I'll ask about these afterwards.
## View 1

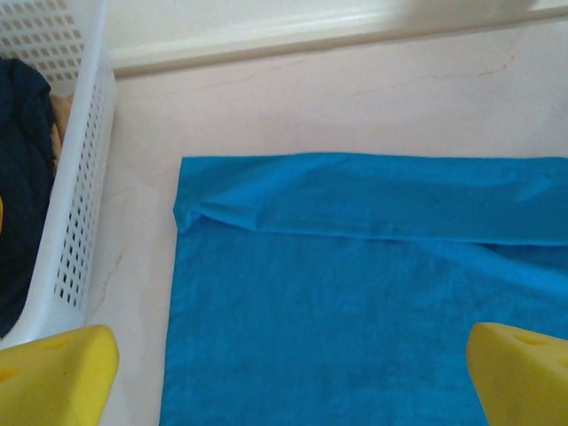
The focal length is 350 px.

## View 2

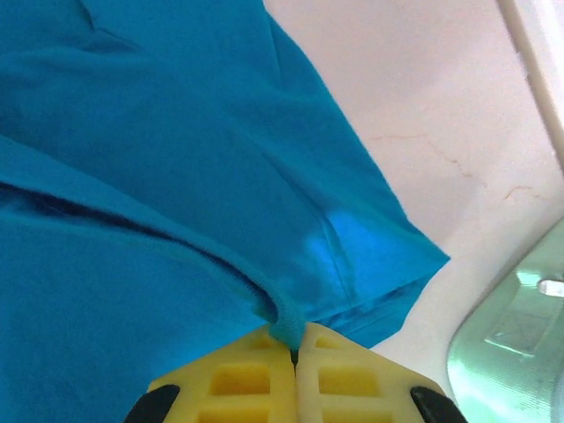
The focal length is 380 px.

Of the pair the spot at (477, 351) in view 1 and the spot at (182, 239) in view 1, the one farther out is the spot at (182, 239) in view 1.
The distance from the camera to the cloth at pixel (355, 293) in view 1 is 28.4cm.
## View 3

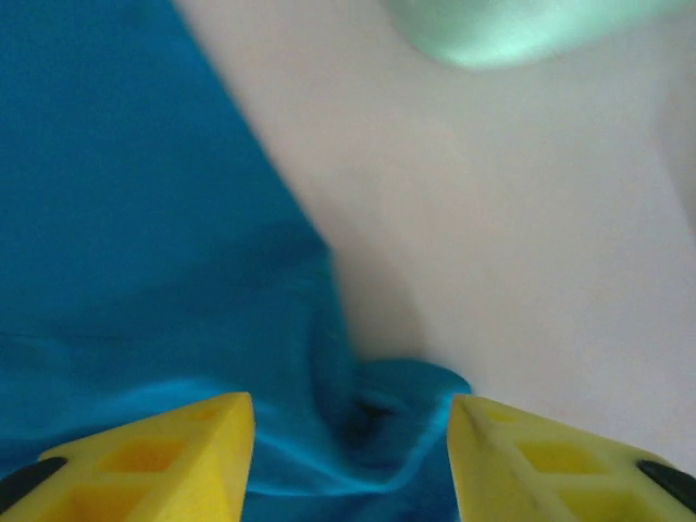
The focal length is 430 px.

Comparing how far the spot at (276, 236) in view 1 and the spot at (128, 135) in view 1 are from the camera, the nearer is the spot at (276, 236) in view 1.
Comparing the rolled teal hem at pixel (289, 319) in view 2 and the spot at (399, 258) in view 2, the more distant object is the spot at (399, 258) in view 2.
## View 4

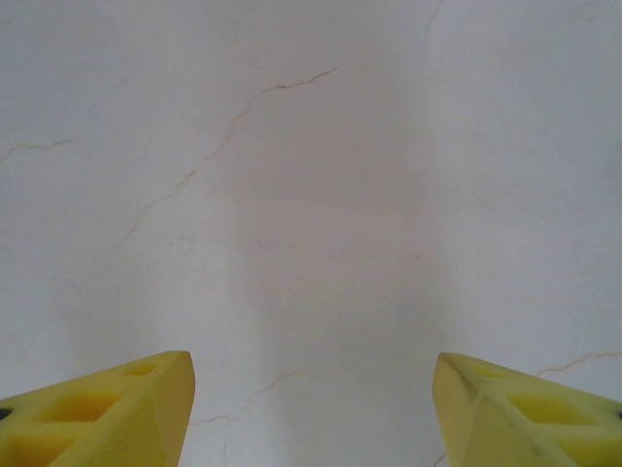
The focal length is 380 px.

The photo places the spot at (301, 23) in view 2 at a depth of 23.8cm.
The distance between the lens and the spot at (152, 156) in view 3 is 16.7cm.
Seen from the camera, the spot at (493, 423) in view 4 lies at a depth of 6.6cm.
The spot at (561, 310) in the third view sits 18.2cm from the camera.
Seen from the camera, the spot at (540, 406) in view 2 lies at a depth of 20.9cm.
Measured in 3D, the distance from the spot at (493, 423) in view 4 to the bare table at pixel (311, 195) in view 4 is 21.6cm.
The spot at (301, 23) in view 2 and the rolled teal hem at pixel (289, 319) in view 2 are 21.0cm apart.
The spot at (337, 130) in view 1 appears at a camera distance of 36.2cm.
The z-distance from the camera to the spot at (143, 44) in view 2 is 18.9cm.
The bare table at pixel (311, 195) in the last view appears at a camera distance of 27.1cm.
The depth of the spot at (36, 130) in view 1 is 30.6cm.
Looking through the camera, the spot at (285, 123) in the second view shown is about 22.3cm away.
